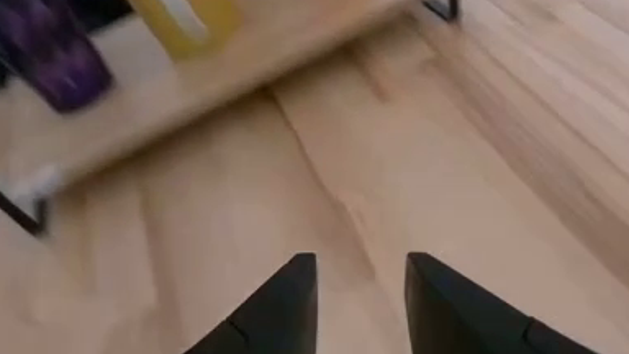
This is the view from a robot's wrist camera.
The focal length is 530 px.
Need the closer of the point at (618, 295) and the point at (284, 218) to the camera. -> The point at (618, 295).
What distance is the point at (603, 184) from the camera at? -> 12.4 inches.
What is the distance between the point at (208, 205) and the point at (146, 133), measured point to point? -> 3.3 inches.
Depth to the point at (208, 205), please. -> 15.5 inches.
